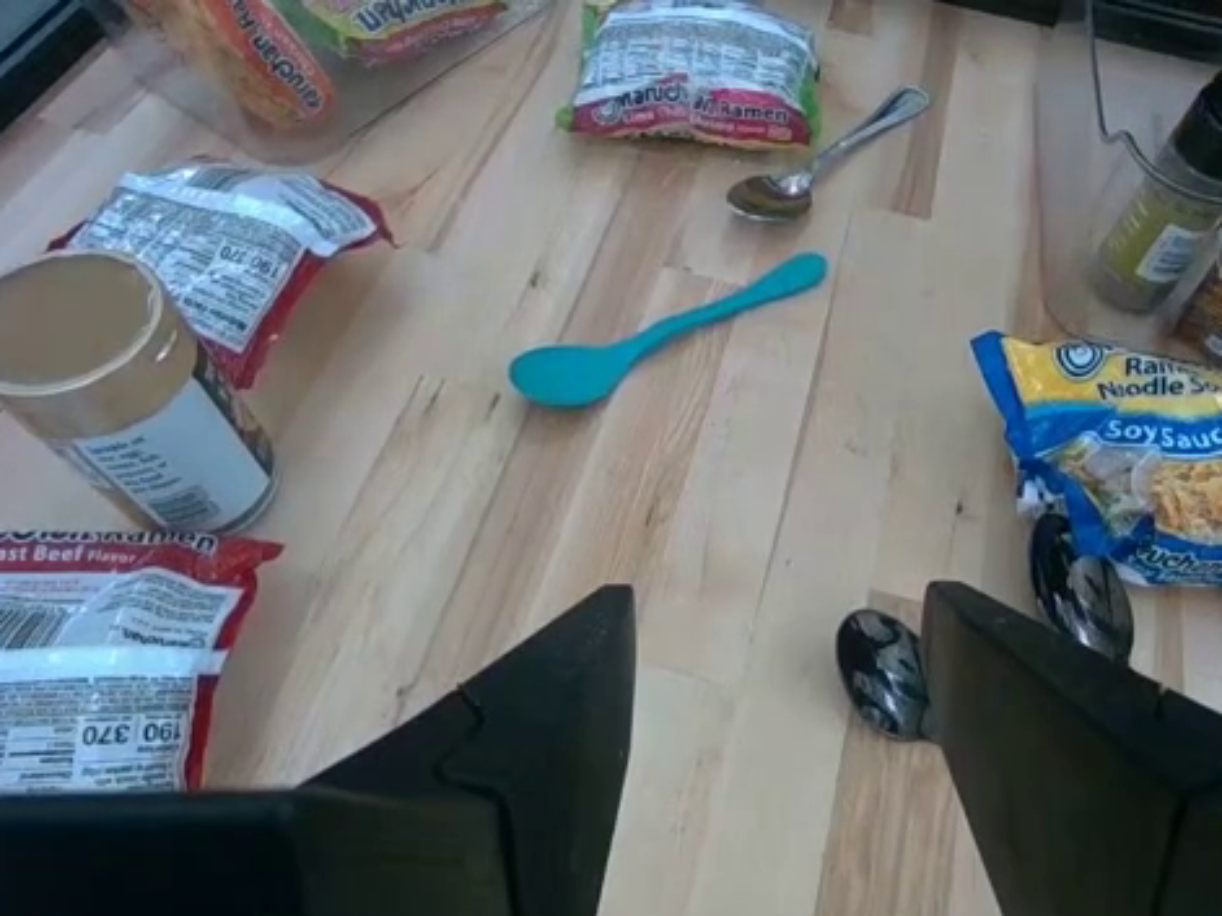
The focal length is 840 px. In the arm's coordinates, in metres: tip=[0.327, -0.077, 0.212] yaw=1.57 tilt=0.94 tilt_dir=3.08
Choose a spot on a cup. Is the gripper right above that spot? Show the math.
Cup: pixel (110, 390)
Spot straight below the gripper: (695, 879)
Error right in the picture: about -0.186 m
Error up in the picture: about 0.118 m
Picture right, in the arm's axes = (cos(yaw), sin(yaw)) = (cos(1.57), sin(1.57)) = (0.001, 1.000)
Picture up, in the arm's axes = (-sin(yaw), cos(yaw)) = (-1.000, 0.001)
Move = error right * picture right + error up * picture up = -0.186 * (0.001, 1.000) + 0.118 * (-1.000, 0.001) = (-0.118, -0.186) m
Goal = tip + move = (0.327, -0.077) + (-0.118, -0.186) = (0.209, -0.263) m
Length of the move = sqrt((-0.118)^2 + (-0.186)^2) = 0.220 m
Lined up (within 0.02 m)? 0.220 >= 0.02, so no
